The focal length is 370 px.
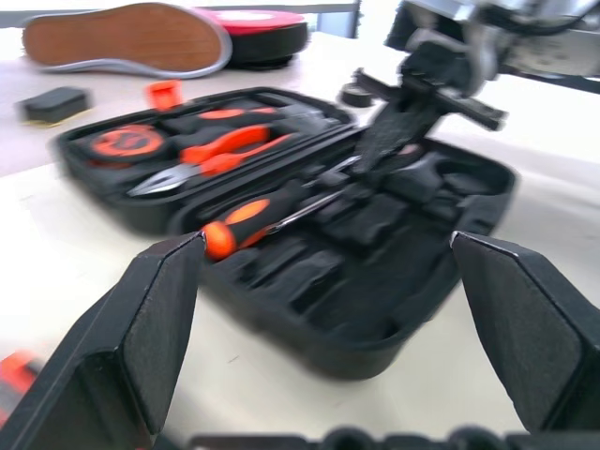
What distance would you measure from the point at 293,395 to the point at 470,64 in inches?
9.26

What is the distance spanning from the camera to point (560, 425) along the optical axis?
63 mm

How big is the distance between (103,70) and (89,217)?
35.4cm

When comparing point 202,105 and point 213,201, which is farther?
point 202,105

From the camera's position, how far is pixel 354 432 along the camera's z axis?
52mm

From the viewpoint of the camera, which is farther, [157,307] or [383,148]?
[383,148]

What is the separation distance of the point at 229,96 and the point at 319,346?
0.983 ft

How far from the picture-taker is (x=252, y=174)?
9.76 inches

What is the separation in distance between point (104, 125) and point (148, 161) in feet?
0.21

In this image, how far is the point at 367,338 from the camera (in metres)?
0.16

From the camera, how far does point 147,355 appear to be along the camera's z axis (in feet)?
0.21

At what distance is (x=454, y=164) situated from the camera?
0.31m

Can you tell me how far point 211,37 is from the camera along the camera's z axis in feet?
1.68

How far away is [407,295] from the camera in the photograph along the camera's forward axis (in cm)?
18.5

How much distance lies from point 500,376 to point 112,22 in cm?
57.3

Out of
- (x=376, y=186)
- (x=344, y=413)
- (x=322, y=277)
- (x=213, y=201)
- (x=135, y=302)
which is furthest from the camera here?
(x=376, y=186)

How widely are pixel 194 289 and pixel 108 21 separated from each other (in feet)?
1.72

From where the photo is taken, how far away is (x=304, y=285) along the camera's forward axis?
17.7 cm

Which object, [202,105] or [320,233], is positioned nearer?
[320,233]

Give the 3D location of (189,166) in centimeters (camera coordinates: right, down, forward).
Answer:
(-7.6, -4.2, 25.5)

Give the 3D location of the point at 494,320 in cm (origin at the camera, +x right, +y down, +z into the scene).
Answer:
(4.4, 2.1, 8.3)

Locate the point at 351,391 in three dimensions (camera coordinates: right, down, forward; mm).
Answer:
(22, 70, 157)

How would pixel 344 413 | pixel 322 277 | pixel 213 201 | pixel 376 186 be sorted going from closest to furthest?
pixel 344 413
pixel 322 277
pixel 213 201
pixel 376 186
